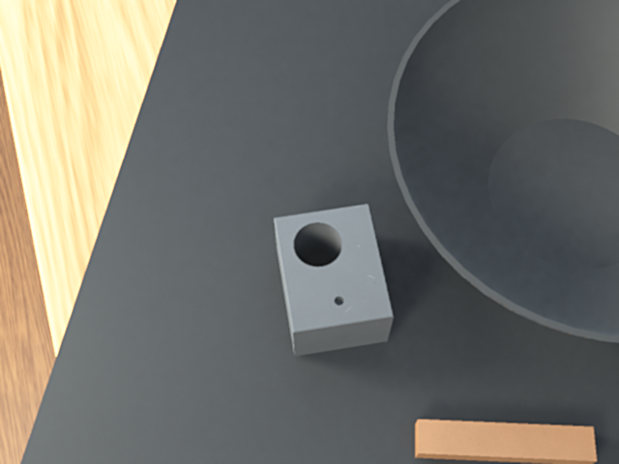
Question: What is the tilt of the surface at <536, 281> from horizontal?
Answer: 40 degrees.

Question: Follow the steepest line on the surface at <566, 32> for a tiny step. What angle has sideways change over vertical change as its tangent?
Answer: 45 degrees.

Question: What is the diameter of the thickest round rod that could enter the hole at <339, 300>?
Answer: 0.2 inches.

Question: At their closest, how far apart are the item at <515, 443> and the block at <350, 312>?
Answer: 1.9 inches.

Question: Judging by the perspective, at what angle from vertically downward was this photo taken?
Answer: 25 degrees.

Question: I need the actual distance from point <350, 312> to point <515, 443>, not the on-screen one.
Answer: 4.2 inches.

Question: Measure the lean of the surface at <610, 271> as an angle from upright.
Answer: 54 degrees.

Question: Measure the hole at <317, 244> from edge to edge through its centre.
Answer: 1.0 inches.

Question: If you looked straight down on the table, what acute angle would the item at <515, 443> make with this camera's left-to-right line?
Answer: 3 degrees.

